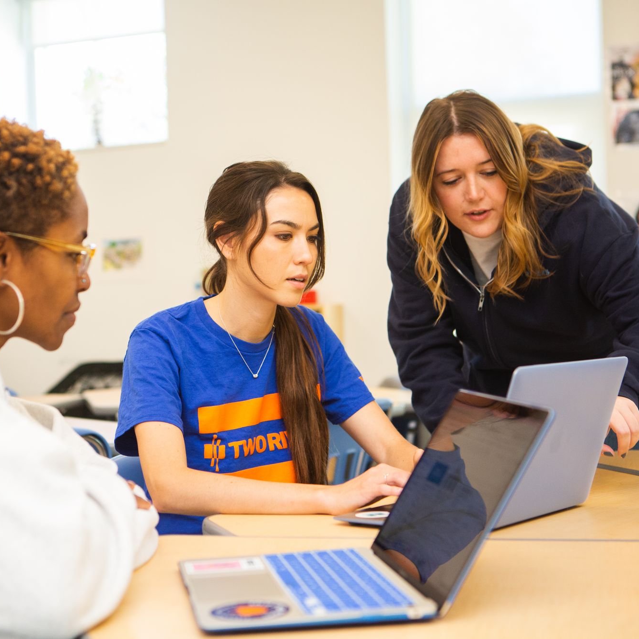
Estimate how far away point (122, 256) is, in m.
4.973
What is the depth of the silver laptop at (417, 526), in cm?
82.1
